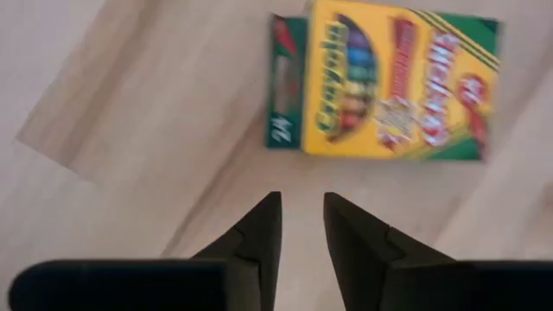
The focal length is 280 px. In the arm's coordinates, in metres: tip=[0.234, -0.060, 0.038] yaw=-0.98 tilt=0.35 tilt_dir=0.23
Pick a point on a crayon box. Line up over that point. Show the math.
Crayon box: pixel (390, 82)
Going straight down, the gripper lands at: (285, 190)
Error right in the picture ≈ 0.044 m
Error up in the picture ≈ 0.055 m
Picture right, in the arm's axes = (cos(yaw), sin(yaw)) = (cos(-0.98), sin(-0.98)) = (0.557, -0.830)
Picture up, in the arm's axes = (-sin(yaw), cos(yaw)) = (0.830, 0.557)
Move = error right · picture right + error up · picture up = 0.044 · (0.557, -0.830) + 0.055 · (0.830, 0.557) = (0.070, -0.006) m
Target = tip + move = (0.234, -0.060) + (0.070, -0.006) = (0.304, -0.066) m
Distance to move = √(0.070² + (-0.006)²) = 0.070 m
Lined up before moving (within 0.02 m)? 0.070 ≥ 0.02, so no
